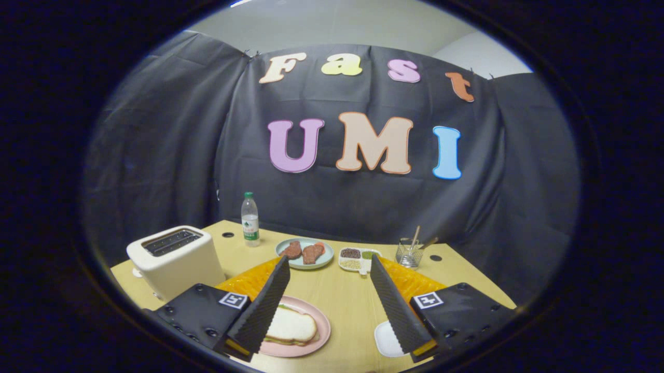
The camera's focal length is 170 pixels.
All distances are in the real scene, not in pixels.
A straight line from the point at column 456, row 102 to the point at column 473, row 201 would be 65.4 centimeters long.
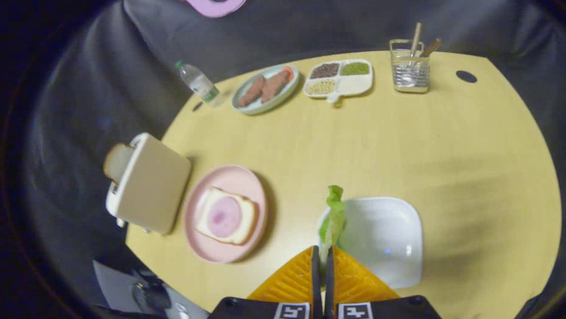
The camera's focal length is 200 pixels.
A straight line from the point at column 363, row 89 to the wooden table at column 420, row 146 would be 19.1 centimeters long.
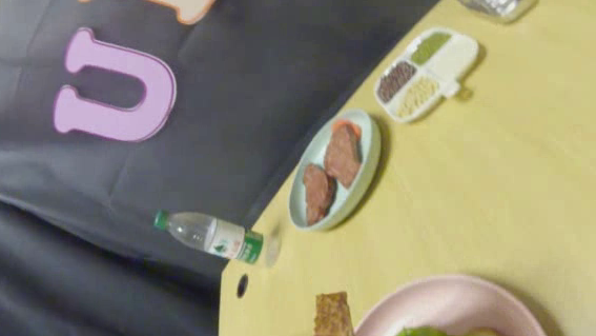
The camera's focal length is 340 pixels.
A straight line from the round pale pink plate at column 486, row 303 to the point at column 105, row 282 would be 94.2 centimeters long.
